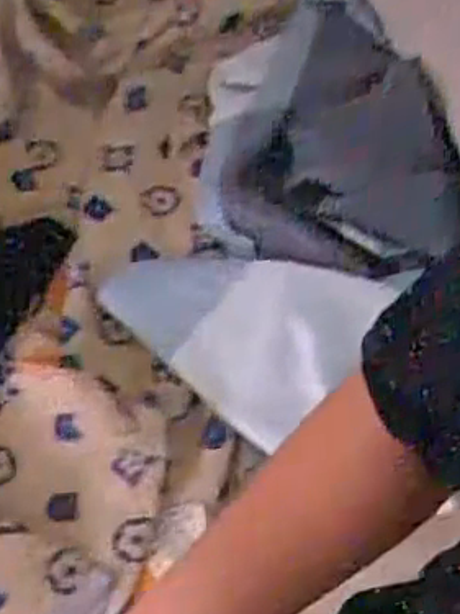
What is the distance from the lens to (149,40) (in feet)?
4.68

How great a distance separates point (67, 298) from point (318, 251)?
0.33 m

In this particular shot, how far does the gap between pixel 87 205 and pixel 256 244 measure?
0.25 m

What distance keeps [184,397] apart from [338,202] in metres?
0.37

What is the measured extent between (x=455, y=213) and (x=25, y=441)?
62.8 cm

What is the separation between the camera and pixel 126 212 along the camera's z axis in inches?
54.05

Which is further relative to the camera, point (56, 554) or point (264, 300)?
point (264, 300)

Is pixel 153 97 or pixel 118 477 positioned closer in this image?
pixel 118 477

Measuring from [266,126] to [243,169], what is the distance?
7.2cm

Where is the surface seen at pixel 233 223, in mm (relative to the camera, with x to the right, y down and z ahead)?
(4, -108, 1322)

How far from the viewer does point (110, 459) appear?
1.15 meters

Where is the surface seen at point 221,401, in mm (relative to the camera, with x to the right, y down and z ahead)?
(-10, 115, 1192)

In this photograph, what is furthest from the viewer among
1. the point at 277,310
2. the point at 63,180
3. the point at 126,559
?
the point at 63,180

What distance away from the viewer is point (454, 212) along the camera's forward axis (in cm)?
132.7

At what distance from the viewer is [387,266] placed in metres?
1.27

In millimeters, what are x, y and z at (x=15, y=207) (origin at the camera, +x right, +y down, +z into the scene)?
(-290, -134, 1358)

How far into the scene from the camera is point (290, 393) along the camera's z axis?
1.20 metres

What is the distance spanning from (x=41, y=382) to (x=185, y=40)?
1.826 feet

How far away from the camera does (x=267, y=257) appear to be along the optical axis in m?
1.31

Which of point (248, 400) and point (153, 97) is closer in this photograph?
point (248, 400)

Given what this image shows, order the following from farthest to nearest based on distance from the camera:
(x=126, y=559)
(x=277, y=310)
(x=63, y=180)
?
(x=63, y=180), (x=277, y=310), (x=126, y=559)

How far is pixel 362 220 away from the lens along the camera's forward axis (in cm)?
131.7

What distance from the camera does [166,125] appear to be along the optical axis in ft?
4.72
